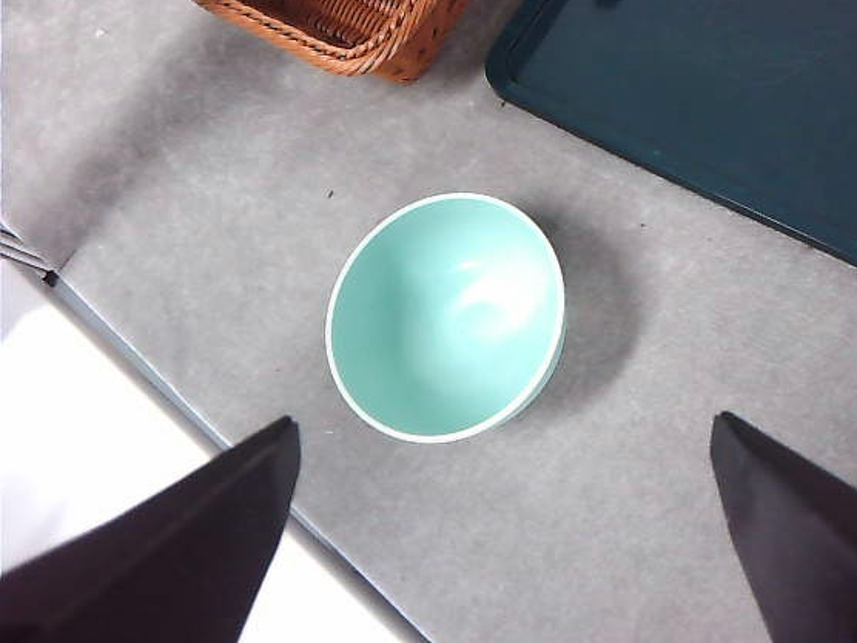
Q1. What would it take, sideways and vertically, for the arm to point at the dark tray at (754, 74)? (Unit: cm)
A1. Right 13.1 cm, up 3.6 cm.

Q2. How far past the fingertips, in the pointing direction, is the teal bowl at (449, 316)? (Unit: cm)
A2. 24.0 cm.

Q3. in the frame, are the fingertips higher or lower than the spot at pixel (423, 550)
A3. Higher.

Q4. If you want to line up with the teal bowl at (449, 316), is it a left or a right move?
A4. Left.

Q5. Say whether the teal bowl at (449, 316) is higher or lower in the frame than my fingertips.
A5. Higher.

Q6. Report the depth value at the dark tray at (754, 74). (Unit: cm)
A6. 36.7 cm.

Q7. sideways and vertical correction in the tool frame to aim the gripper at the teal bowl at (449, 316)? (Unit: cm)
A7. Left 3.1 cm, down 8.8 cm.

